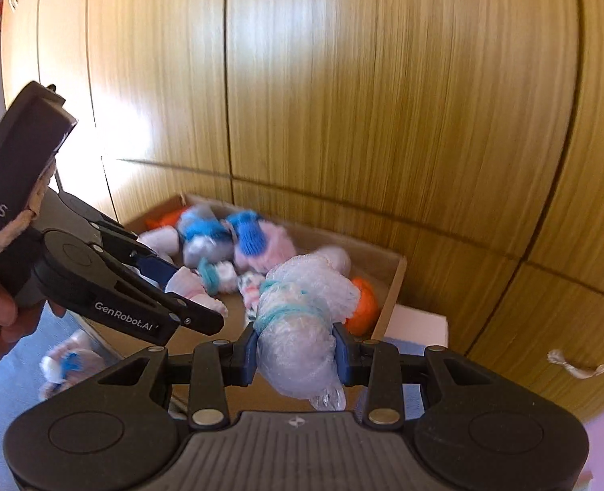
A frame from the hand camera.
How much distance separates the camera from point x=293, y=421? 2.2in
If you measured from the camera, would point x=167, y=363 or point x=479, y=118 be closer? point x=167, y=363
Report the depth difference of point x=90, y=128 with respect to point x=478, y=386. 13.0in
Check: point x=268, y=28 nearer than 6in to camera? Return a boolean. false
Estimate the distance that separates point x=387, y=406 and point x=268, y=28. 10.7in
